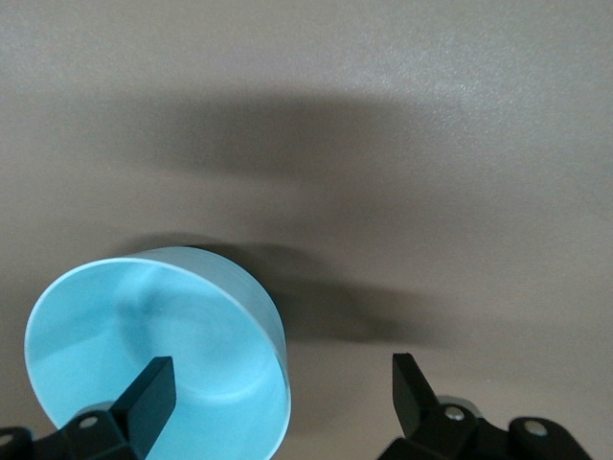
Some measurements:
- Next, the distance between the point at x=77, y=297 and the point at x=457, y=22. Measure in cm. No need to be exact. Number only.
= 21
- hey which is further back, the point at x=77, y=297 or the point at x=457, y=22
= point at x=77, y=297
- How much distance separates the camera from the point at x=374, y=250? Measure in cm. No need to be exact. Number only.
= 18
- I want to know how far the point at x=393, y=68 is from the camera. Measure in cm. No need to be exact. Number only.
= 15
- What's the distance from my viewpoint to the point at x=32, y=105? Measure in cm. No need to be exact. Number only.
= 18
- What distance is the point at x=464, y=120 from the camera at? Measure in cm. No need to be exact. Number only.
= 16
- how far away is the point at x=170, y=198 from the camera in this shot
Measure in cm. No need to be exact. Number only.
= 18
